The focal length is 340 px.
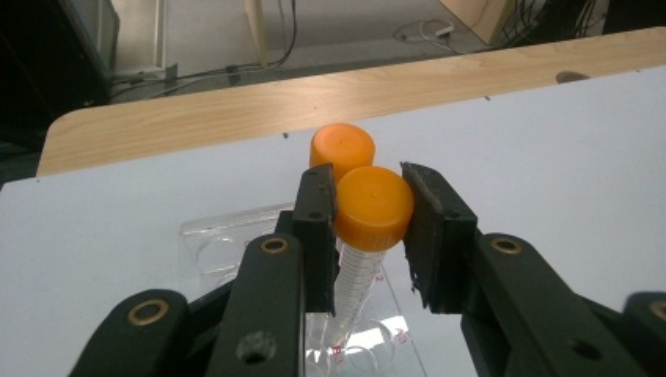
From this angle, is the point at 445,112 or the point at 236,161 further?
the point at 445,112

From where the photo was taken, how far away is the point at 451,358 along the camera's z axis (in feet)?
0.600

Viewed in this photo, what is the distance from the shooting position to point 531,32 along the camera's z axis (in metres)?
1.292

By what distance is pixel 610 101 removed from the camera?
13.31 inches

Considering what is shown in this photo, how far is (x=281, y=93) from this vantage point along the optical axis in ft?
1.150

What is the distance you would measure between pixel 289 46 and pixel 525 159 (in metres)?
1.529

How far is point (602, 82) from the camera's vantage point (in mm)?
358

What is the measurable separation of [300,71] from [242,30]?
461 mm

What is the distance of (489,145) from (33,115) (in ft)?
4.322

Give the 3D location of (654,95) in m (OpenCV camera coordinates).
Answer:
(0.330, -0.096, 0.348)

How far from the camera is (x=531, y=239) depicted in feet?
0.765

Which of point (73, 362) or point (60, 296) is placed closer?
point (73, 362)

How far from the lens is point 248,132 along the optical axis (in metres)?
0.312

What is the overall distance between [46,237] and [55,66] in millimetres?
1158

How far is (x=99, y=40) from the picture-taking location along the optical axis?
125.4 cm

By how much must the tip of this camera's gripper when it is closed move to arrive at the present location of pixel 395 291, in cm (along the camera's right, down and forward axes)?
(2.8, 6.0, 9.3)

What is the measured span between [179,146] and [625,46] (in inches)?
22.33

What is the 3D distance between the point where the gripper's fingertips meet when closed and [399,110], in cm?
25.3

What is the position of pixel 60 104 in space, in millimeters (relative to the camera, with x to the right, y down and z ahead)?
(-918, -284, 1140)

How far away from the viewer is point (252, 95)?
34.7 centimetres

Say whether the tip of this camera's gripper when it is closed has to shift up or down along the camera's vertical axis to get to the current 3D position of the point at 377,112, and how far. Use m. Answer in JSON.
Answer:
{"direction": "up", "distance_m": 0.078}

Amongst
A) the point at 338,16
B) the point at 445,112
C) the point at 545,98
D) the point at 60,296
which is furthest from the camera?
the point at 338,16

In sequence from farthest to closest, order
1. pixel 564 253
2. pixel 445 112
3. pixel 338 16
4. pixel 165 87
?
pixel 338 16, pixel 165 87, pixel 445 112, pixel 564 253

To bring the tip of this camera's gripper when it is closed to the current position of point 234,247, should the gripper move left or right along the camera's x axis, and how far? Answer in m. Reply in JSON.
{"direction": "left", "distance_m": 0.050}

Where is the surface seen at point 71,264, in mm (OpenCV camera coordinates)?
(-159, 46, 205)

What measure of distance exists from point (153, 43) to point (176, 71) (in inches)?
11.10

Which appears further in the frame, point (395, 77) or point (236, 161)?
point (395, 77)
